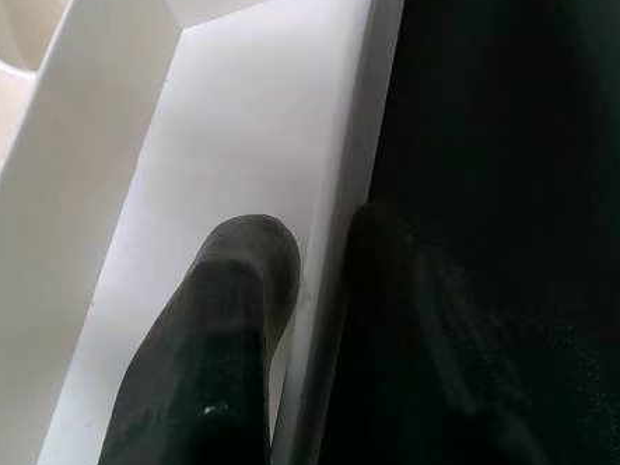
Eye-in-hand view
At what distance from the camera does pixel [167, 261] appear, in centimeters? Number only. 13.2
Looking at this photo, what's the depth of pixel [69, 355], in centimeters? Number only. 12.3
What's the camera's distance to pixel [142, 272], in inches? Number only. 5.2
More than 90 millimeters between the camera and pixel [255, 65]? yes
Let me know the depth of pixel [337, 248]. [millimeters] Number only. 91
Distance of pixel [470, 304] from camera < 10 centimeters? yes
